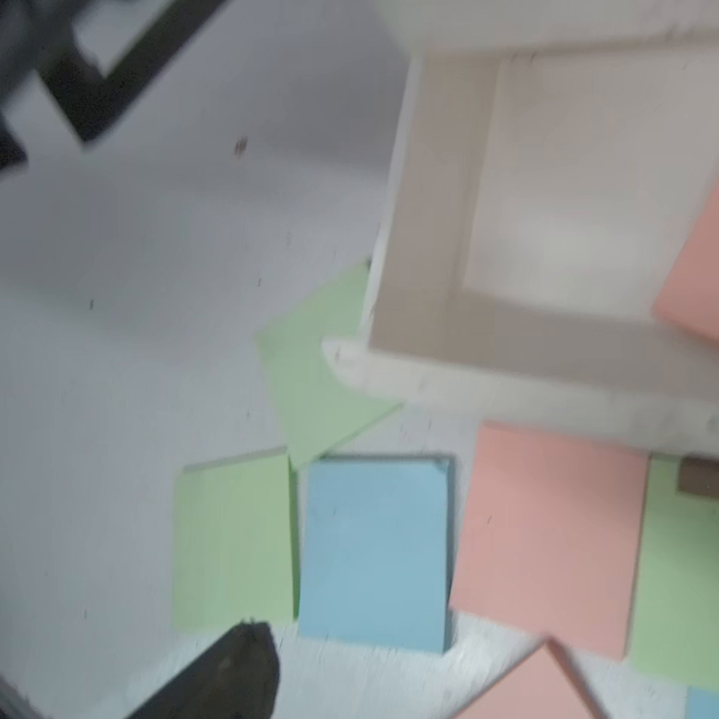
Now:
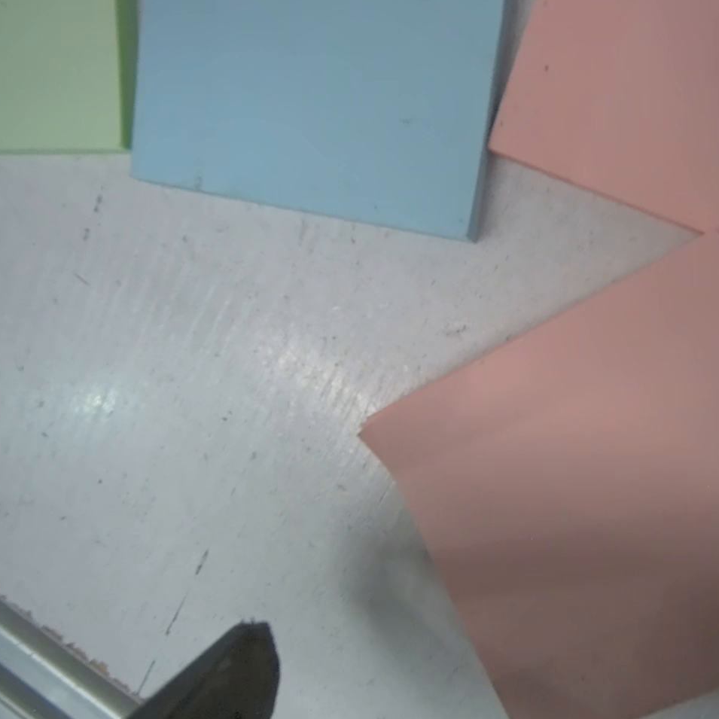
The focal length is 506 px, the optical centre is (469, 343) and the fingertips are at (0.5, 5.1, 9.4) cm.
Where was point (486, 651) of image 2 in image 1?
out of view
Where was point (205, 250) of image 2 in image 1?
[329, 665]
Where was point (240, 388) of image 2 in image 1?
out of view
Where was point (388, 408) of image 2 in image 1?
out of view
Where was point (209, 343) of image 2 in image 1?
[332, 714]
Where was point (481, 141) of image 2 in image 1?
[444, 605]
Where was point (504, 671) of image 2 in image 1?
out of view
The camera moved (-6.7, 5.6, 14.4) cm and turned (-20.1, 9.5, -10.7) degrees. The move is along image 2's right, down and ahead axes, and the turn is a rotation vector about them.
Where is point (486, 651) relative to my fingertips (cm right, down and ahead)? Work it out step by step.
Match in image 1: out of view, so can't triangulate
Estimated depth ≈ 10.9 cm
Right of the camera ≈ 0.4 cm
Down from the camera ≈ 6.2 cm
From the fingertips = (right, down, depth) − fingertips = (0.4, 6.2, 10.9) − (0.5, 5.1, 9.4) = (-0.1, 1.1, 1.5) cm
Would the fingertips close on that exact spot? maybe
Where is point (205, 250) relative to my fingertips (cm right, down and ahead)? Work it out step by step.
Match in image 1: (329, 665)
Lens distortion: small, but non-square pixels can throw off triangulation
Estimated depth ≈ 11.6 cm
Right of the camera = (x − centre x) × depth / focal length = (205 − 469) × 11.6 / 506 = -6.1 cm
Down from the camera = (y − centre y) × depth / focal length = (250 − 343) × 11.6 / 506 = -2.1 cm
From the fingertips = (right, down, depth) − fingertips = (-6.1, -2.1, 11.6) − (0.5, 5.1, 9.4) = (-6.6, -7.2, 2.2) cm
Would the fingertips close on that exact spot? no
